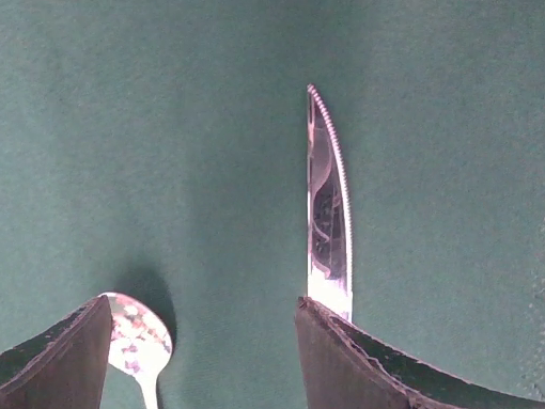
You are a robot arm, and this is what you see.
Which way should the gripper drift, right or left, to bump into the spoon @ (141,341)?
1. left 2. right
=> 1
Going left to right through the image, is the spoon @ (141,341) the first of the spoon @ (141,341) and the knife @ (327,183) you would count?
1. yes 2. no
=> 1
